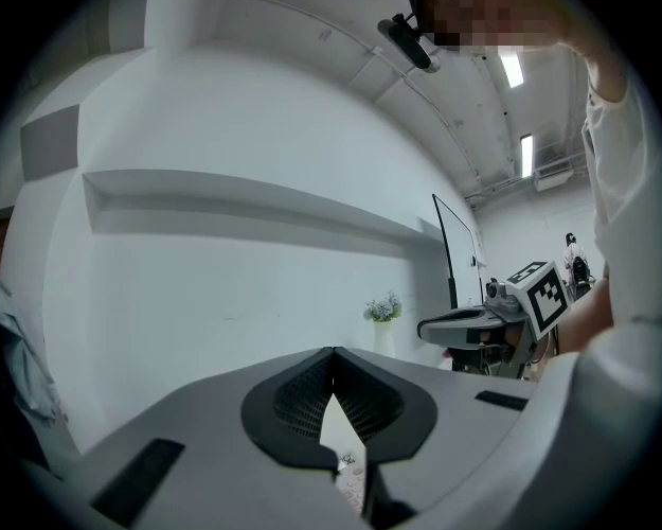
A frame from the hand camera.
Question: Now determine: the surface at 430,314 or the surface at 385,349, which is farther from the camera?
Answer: The surface at 430,314 is further away.

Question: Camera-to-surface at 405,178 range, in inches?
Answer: 42.8 inches from the camera.

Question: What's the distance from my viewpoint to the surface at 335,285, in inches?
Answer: It's about 29.3 inches away.

